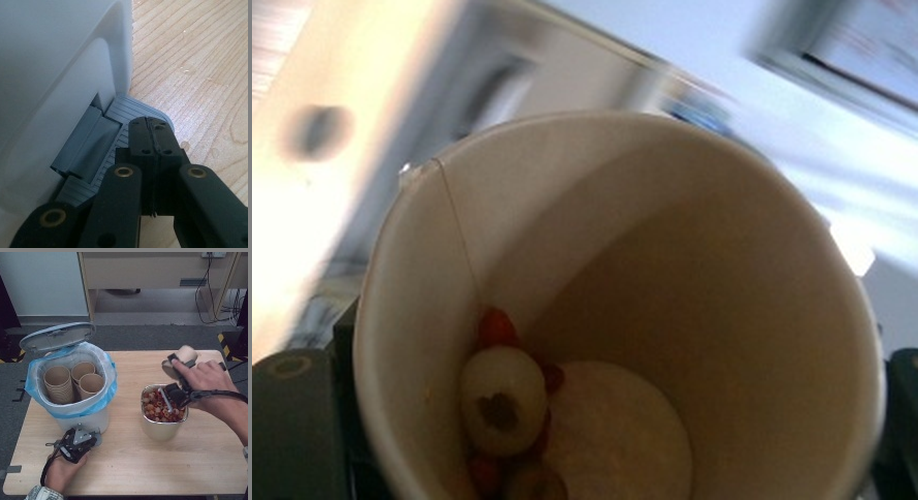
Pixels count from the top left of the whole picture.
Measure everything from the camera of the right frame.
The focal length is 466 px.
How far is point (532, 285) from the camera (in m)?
0.13
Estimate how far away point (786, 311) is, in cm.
8.3
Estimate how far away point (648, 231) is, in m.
0.11
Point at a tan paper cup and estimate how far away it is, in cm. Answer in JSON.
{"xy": [615, 308], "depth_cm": 13.9}
